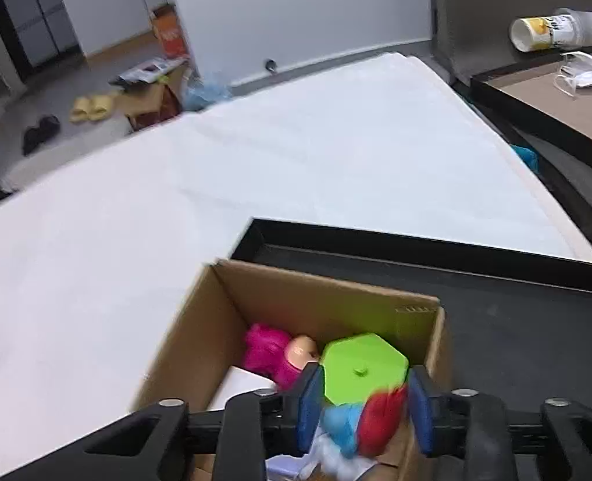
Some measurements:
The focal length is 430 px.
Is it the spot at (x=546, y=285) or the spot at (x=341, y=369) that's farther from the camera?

the spot at (x=546, y=285)

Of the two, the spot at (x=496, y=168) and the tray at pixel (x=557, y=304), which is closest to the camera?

the tray at pixel (x=557, y=304)

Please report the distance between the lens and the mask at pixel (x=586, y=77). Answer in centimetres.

approximately 54 cm

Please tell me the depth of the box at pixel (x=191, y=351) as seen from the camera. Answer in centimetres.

approximately 26 cm

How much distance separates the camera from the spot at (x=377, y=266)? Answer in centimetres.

approximately 37 cm

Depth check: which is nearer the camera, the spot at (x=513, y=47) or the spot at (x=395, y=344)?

the spot at (x=395, y=344)

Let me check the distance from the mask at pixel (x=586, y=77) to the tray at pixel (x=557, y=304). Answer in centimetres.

approximately 47 cm

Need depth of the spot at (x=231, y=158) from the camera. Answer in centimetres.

approximately 54 cm

